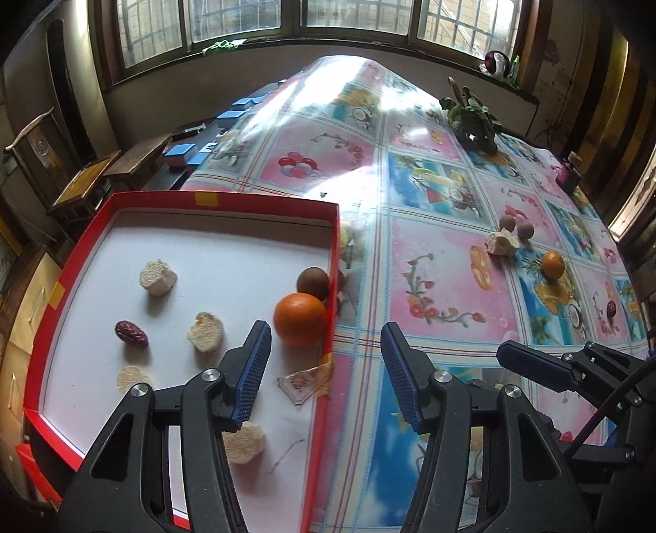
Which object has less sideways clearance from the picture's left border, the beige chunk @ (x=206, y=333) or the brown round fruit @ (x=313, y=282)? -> the beige chunk
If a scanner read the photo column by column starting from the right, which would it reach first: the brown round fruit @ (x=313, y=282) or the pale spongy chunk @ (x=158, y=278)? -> the brown round fruit
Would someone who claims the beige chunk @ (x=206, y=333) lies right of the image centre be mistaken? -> yes
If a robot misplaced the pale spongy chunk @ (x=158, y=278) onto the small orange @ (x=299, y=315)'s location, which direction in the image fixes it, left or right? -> left
